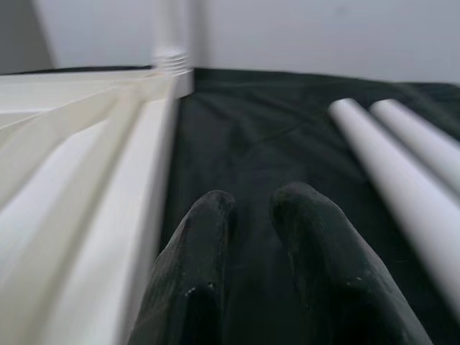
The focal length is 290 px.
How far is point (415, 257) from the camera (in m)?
0.159
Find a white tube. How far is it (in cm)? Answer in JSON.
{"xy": [385, 161], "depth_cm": 20.9}
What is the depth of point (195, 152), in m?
0.253
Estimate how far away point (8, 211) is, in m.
0.181
